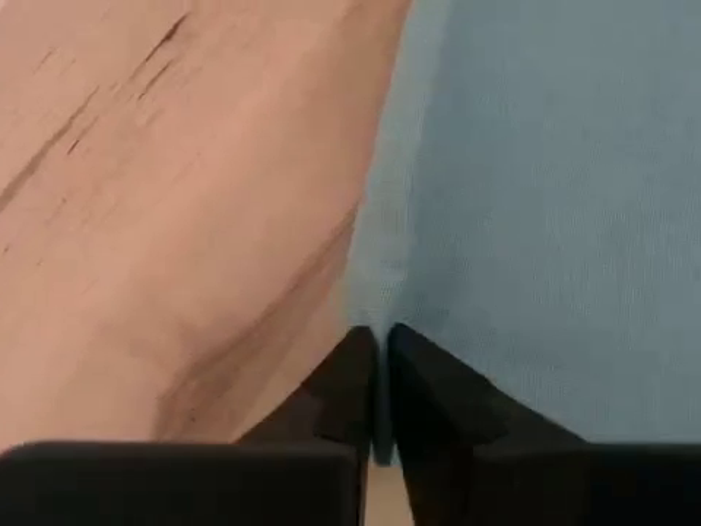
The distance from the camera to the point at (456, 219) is 5.1 inches.
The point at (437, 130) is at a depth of 5.3 inches.
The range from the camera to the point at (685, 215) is 5.0 inches.
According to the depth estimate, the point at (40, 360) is 4.9 inches from the camera.
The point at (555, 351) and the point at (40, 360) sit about 5.4 inches from each other.
